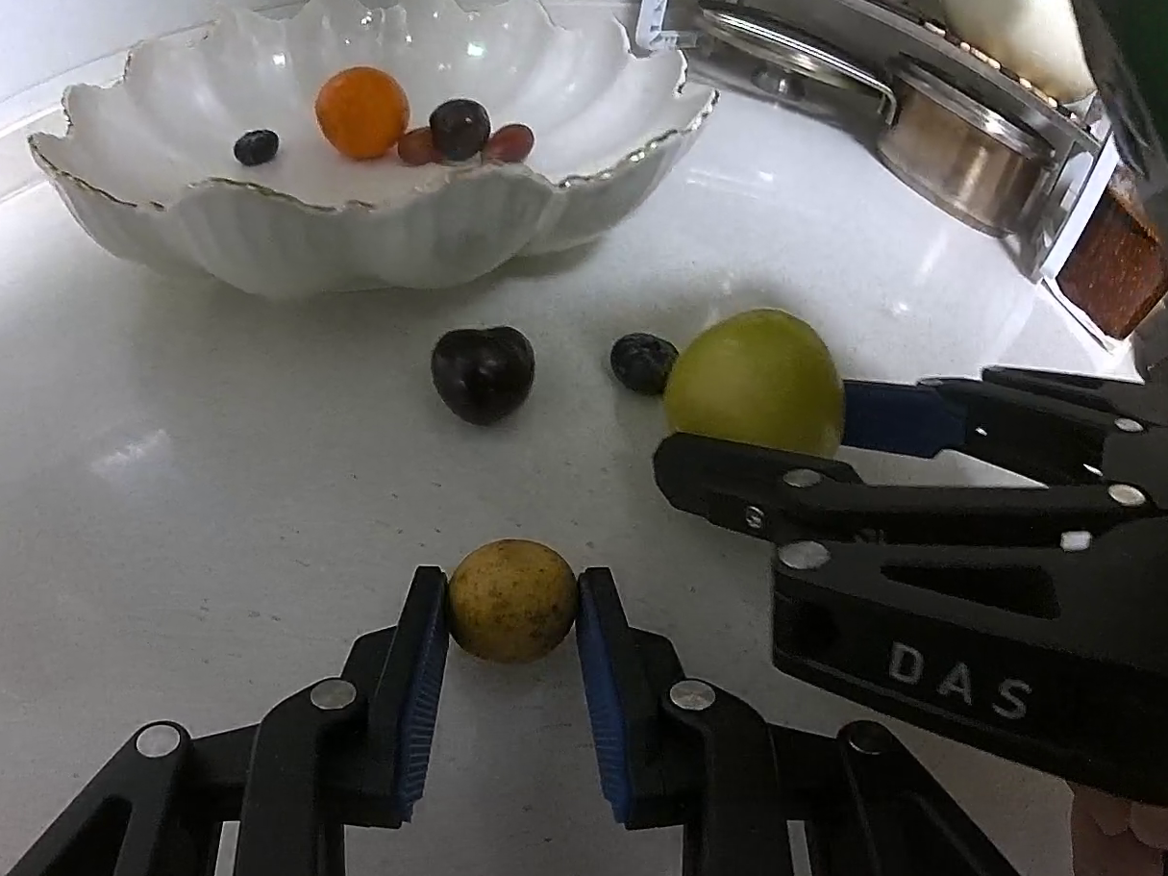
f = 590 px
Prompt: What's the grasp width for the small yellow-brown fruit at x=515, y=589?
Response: approx. 1.0 inches

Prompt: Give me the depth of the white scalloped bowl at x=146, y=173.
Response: approx. 8.4 inches

